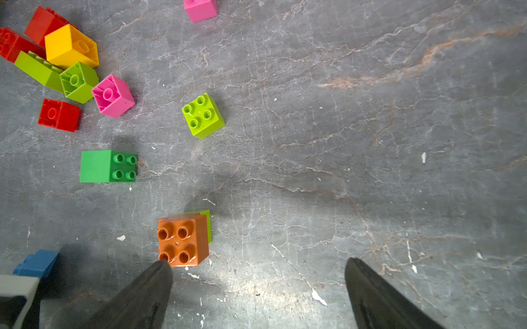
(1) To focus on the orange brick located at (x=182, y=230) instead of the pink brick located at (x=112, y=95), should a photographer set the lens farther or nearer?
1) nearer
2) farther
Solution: 1)
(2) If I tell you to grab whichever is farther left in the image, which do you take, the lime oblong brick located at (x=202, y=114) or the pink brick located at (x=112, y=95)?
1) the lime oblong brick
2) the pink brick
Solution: 2)
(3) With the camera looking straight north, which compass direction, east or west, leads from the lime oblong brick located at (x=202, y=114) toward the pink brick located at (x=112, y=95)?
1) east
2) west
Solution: 2)
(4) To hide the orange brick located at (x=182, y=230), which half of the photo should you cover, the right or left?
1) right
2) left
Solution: 2)
